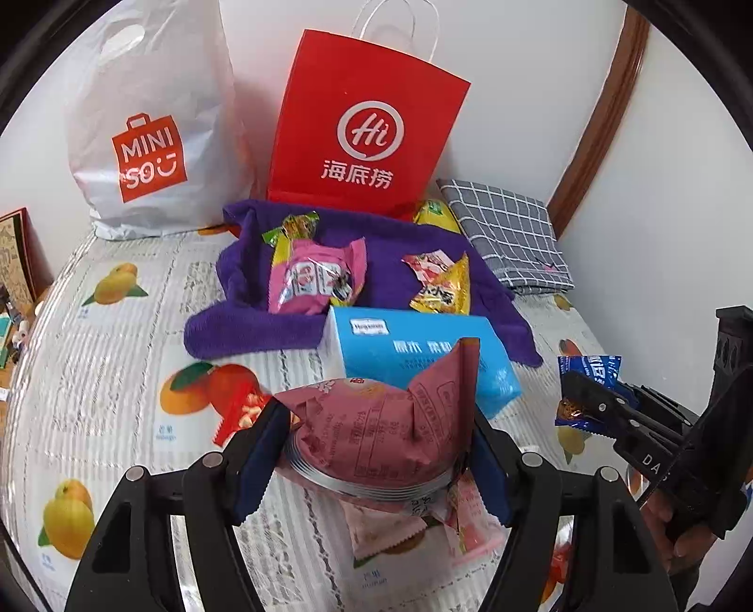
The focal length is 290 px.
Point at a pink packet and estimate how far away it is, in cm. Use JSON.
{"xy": [317, 275], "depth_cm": 23.3}
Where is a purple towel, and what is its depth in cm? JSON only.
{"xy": [236, 326], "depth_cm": 20.5}
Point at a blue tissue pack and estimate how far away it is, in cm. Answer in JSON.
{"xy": [388, 347], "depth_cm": 19.9}
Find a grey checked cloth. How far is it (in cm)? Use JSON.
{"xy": [508, 226], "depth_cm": 51.3}
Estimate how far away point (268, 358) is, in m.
0.231
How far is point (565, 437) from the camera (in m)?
0.267
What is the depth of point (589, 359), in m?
0.166
